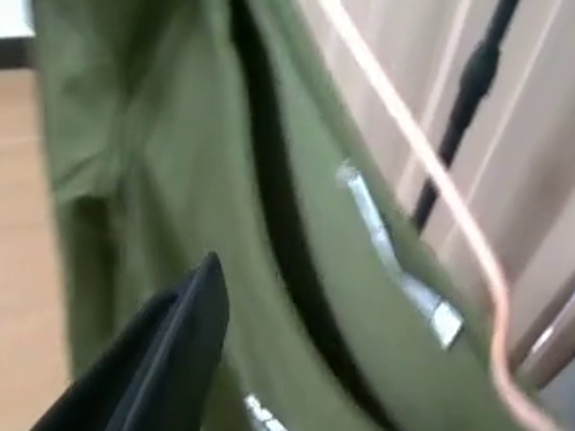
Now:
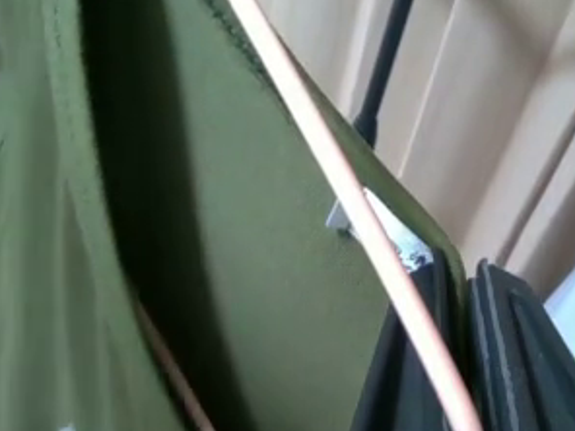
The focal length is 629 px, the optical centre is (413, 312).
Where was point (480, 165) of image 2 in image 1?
out of view
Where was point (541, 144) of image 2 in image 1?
out of view
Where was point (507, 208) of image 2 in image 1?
out of view
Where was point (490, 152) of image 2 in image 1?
out of view
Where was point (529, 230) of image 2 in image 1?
out of view
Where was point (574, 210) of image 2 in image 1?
out of view
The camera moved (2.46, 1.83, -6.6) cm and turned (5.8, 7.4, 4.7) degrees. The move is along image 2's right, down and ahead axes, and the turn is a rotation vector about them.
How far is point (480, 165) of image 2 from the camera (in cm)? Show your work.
Match in image 1: out of view, so can't triangulate
Estimated depth ≈ 86.5 cm
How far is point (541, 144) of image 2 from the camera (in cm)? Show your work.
Match in image 1: out of view, so can't triangulate
Estimated depth ≈ 71.5 cm
